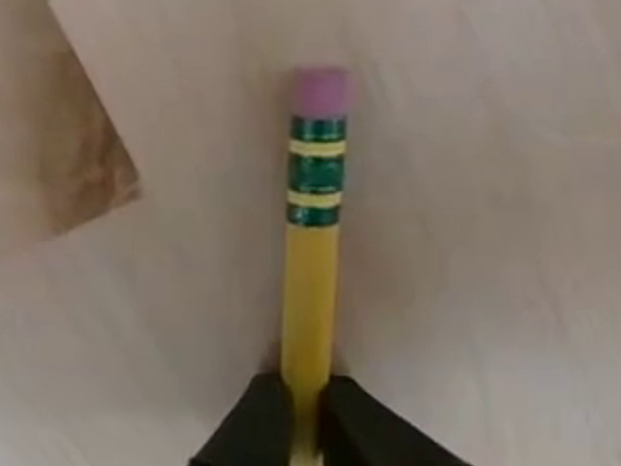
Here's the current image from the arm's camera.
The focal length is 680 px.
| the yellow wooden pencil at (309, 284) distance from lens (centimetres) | 7.8 |
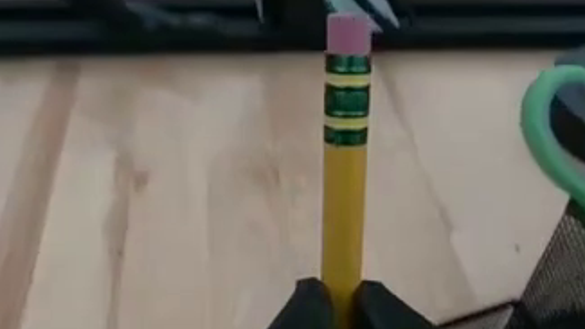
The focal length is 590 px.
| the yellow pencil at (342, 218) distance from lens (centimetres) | 9.7 |
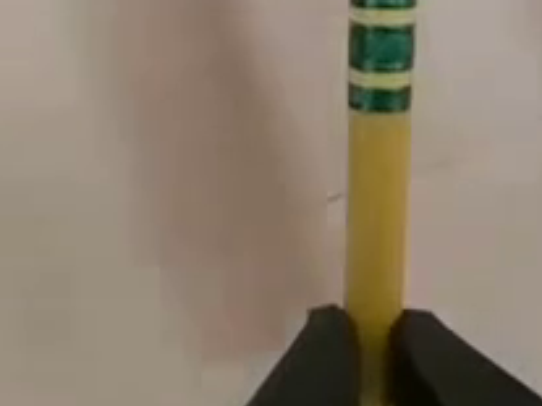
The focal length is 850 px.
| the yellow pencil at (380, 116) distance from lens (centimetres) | 9.2 |
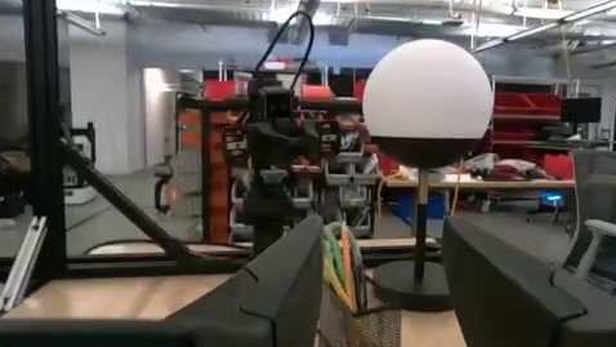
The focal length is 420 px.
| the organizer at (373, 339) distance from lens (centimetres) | 39.6 |
